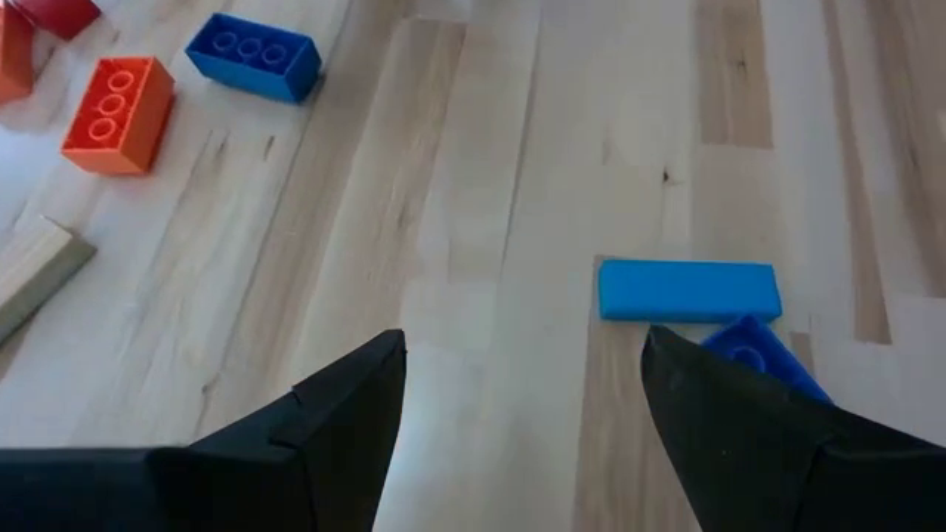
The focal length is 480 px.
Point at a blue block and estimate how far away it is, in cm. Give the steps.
Pixel: (260, 58)
Endpoints: (192, 41), (317, 74)
Size in the image = √((317 − 192)² + (74 − 41)²) = 129 px
True size ≈ 7.0 cm
Depth = focal length × true size ÷ size in the image = 480 × 7.0 ÷ 129 = 26.0 cm
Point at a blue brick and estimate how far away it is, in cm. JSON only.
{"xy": [747, 345], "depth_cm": 19.3}
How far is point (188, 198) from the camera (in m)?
0.252
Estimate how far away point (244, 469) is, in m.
0.047
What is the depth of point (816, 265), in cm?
22.6
